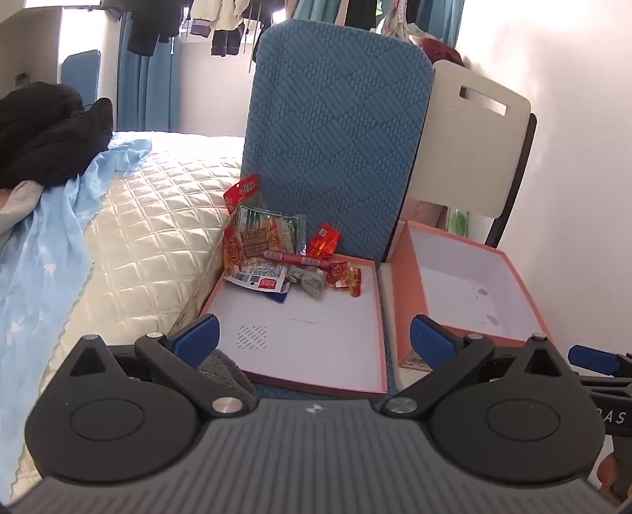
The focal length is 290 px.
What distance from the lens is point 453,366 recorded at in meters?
0.07

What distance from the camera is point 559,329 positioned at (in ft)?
1.81

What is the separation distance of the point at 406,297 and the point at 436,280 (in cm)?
19.2

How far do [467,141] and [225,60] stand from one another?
1.92 metres

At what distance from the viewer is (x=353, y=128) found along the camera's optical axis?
543mm

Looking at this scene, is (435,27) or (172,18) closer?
(172,18)

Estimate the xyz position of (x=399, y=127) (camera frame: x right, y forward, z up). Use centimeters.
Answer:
(16.2, 53.2, 23.3)

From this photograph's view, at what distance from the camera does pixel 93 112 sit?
523mm

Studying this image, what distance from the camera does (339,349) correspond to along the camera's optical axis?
0.51m

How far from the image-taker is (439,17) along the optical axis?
1.42 metres

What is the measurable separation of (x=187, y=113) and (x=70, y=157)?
1.80 metres

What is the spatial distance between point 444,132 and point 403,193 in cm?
16.8

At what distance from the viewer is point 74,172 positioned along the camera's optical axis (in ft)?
1.61

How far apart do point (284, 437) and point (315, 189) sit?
58.9 centimetres

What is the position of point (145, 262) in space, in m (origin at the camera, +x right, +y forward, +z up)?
(-0.259, 0.397, -0.024)

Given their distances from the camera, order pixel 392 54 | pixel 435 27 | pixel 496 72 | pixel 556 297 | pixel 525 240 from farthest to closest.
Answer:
1. pixel 435 27
2. pixel 496 72
3. pixel 525 240
4. pixel 556 297
5. pixel 392 54

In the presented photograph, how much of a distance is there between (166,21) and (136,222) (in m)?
1.21

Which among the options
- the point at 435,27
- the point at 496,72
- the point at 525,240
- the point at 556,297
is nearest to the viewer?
the point at 556,297

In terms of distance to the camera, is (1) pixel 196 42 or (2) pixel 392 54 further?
(1) pixel 196 42

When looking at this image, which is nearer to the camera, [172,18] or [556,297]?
[556,297]

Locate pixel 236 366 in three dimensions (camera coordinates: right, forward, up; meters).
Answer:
(-0.107, 0.365, -0.160)

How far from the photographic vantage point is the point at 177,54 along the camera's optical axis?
67.09 inches

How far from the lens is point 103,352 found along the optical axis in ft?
0.23
